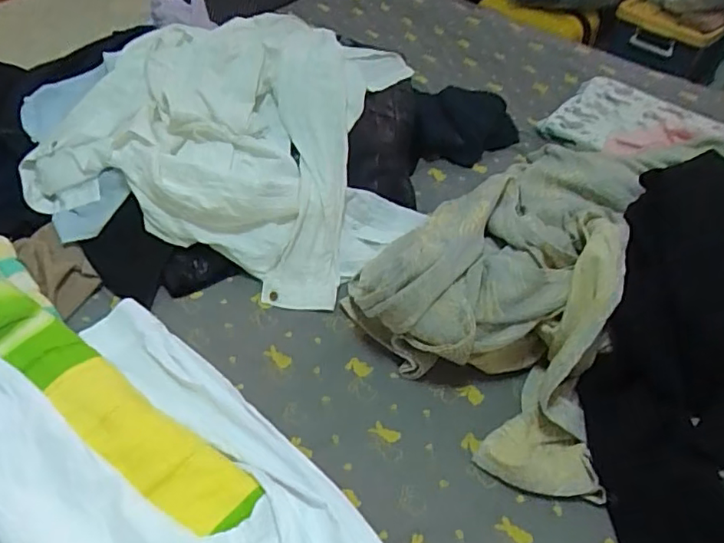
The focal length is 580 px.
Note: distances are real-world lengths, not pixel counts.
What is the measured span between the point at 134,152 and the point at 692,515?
905 millimetres

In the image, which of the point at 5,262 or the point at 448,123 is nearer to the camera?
the point at 5,262

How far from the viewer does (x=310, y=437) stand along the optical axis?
0.72 m

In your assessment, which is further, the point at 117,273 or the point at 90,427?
the point at 117,273

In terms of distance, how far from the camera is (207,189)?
88.7 centimetres

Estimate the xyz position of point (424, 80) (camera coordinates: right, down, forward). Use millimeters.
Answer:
(146, -445, 1346)

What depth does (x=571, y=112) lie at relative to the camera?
3.999 ft

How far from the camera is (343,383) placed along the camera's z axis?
78.1cm

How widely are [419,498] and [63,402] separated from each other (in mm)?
411

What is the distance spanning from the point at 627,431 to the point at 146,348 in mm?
624

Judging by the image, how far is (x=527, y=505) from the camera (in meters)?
0.67

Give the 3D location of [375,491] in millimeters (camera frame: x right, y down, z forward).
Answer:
(16, 255, 667)

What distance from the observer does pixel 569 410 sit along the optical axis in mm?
705

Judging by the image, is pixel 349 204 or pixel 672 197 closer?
pixel 672 197

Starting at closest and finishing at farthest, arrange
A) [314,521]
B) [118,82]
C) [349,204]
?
1. [314,521]
2. [349,204]
3. [118,82]

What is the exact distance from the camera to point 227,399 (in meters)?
0.73

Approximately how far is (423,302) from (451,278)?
0.05m

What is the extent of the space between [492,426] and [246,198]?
489 millimetres

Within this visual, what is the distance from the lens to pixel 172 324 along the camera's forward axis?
0.84 m

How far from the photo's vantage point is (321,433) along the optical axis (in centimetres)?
72.4

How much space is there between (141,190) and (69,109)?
29.4cm

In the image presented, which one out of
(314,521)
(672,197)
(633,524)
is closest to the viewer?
(314,521)

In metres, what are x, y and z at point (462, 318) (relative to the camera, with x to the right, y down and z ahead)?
(0.125, 0.059, 0.722)
